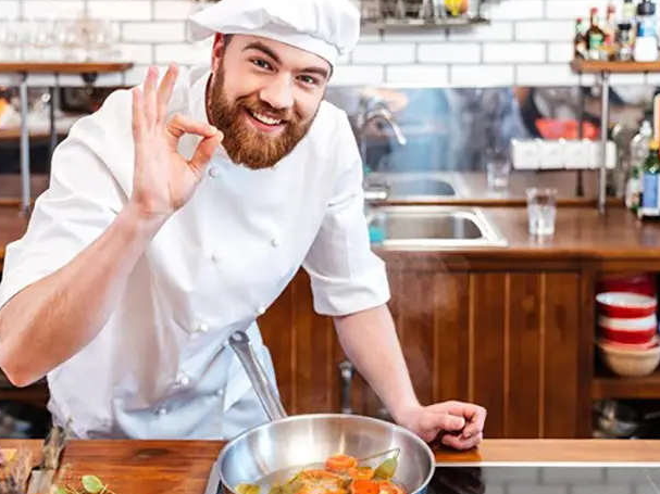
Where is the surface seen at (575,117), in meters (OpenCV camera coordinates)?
(0.99, -0.52, 4.84)

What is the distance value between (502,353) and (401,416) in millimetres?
1668

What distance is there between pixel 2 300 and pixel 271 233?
2.24 feet

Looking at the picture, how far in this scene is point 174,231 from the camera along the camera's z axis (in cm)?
255

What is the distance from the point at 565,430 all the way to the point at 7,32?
2.60 metres

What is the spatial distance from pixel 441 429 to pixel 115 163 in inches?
32.9

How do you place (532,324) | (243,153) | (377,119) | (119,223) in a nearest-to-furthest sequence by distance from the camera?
(119,223) → (243,153) → (532,324) → (377,119)

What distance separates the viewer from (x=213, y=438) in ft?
9.10

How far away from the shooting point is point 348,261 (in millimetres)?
2817

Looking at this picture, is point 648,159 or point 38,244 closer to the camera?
point 38,244

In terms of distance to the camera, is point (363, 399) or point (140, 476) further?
point (363, 399)

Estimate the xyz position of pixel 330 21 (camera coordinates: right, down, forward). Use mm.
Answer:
(0, -441, 2326)

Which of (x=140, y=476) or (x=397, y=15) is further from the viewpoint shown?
(x=397, y=15)

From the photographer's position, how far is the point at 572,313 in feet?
13.3

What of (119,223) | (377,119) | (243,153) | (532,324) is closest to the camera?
(119,223)

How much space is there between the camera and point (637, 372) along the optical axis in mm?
4122

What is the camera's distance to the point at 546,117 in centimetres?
484

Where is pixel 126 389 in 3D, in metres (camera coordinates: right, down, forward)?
(-0.45, 0.32, 2.65)

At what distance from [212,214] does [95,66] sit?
7.05ft

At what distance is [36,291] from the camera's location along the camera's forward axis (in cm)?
211

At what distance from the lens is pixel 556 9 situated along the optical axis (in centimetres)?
480

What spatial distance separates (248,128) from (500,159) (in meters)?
2.65

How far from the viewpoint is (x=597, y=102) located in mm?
4823
